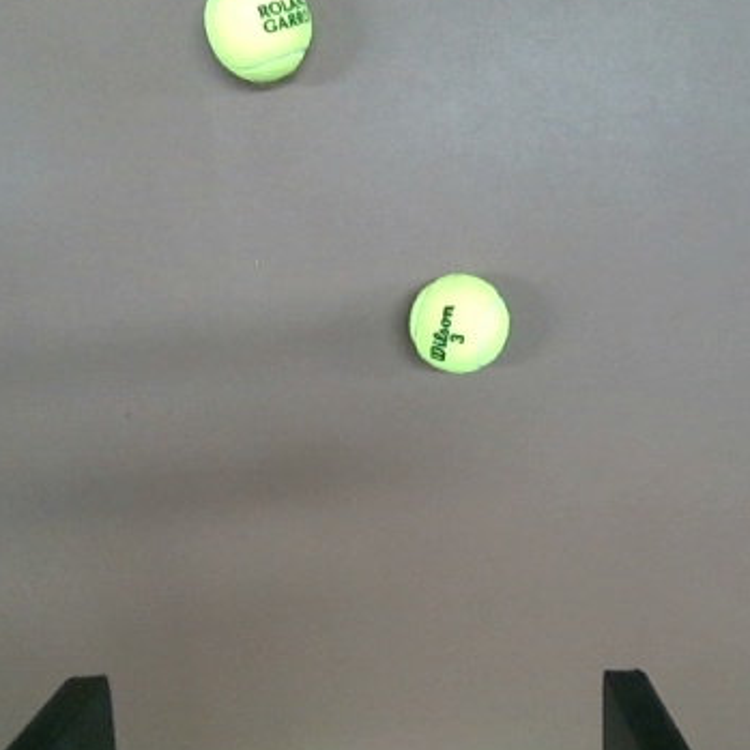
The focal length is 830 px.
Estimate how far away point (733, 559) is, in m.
0.656
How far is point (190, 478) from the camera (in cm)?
64.3
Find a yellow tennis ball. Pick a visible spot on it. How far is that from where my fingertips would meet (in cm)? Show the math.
Where the fingertips would meet: at (358, 686), depth ≈ 16.4 cm
Yellow tennis ball: at (258, 20), depth ≈ 51.2 cm
Ahead = object depth − fingertip depth = 51.2 − 16.4 = 34.8 cm
Right of the fingertips ≈ -8.5 cm
Down from the fingertips ≈ -28.5 cm
Distance = √(ahead² + right² + down²) = √(34.8² + (-8.5)² + (-28.5)²) = 45.8 cm
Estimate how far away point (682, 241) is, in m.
0.599
